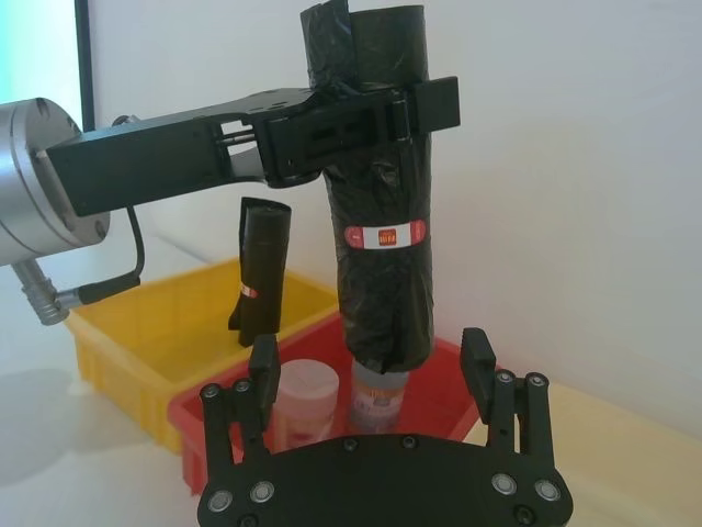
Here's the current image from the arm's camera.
- Need depth of the garbage bag at (x=378, y=296) from the camera.
- Around 195mm.
- Estimate the distance that separates pixel (x=394, y=243) and the garbage bag at (x=378, y=296).
- Around 27mm.
- Tell me the distance from the viewpoint to pixel (x=133, y=59).
- Around 706mm.
- how far between pixel (x=501, y=494) and pixel (x=213, y=21)
- Around 647mm.
